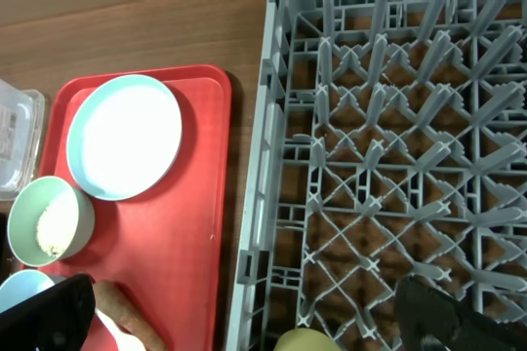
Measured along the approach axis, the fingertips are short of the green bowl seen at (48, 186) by 12.5 inches.
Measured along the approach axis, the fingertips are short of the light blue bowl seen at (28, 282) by 9.5 inches.
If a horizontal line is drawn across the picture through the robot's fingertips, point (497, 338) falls below it.
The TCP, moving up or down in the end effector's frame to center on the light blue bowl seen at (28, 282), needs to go 8.9 inches down.
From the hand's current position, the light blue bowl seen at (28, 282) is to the left.
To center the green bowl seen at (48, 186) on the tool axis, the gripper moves 10.8 inches left and 4.9 inches down.
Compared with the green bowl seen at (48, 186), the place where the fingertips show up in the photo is lower.
